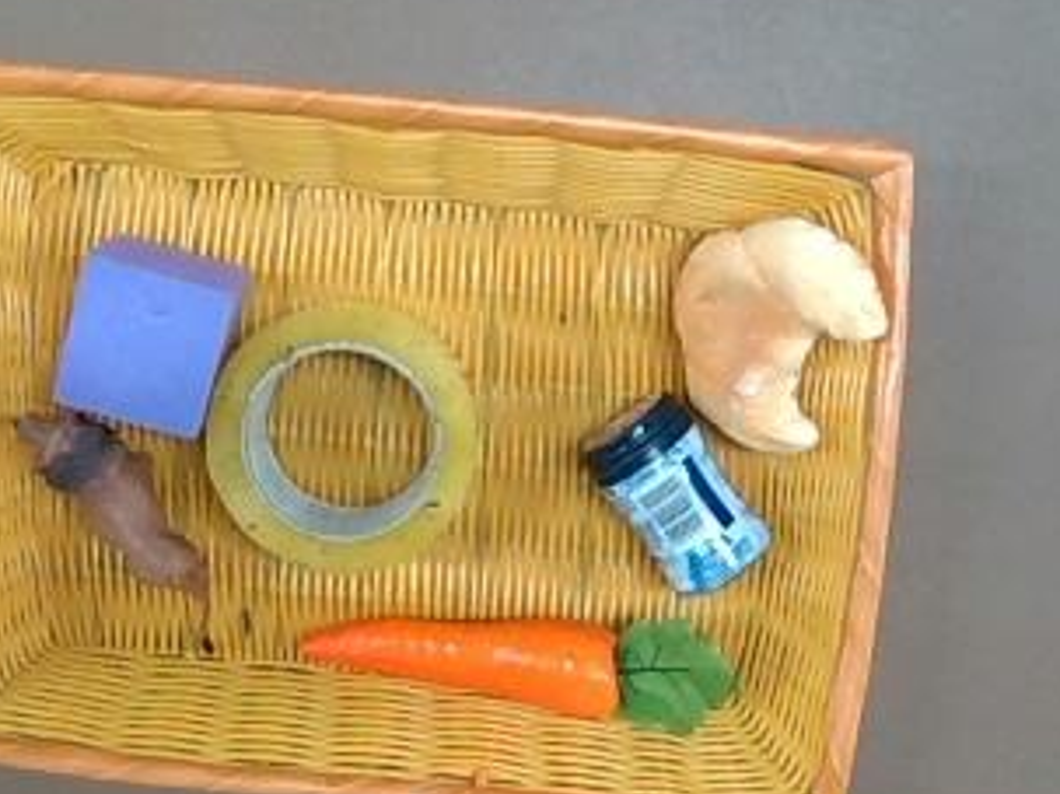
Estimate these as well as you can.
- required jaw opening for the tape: 4in
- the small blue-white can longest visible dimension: 3in
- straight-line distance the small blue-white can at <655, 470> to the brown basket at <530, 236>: 5in
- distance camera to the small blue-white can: 22in
